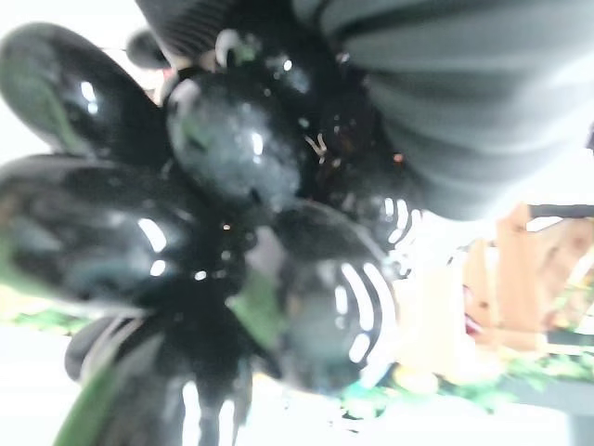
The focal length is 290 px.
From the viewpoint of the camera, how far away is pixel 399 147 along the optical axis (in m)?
0.067

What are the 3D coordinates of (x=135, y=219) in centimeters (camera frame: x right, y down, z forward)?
(-3.2, -0.4, 5.6)

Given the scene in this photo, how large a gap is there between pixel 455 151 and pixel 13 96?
0.309 ft

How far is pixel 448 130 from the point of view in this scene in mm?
57

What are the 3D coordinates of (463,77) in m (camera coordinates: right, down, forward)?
(0.026, -0.027, 0.048)

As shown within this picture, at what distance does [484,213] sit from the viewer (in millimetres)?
76

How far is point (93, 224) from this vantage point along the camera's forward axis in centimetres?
5.3

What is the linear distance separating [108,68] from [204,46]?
2.6 centimetres

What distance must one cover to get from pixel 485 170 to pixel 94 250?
80 mm

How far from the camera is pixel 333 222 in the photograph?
0.202 ft

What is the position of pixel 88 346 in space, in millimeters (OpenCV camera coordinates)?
(-53, 26, 72)

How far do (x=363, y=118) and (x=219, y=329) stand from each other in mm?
59

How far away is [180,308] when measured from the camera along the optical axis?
2.51 inches

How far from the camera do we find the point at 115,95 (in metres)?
0.064

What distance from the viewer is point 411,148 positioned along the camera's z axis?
0.214 ft

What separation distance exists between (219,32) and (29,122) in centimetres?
4.8

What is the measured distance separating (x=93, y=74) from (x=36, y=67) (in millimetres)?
10

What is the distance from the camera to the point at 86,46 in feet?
0.211
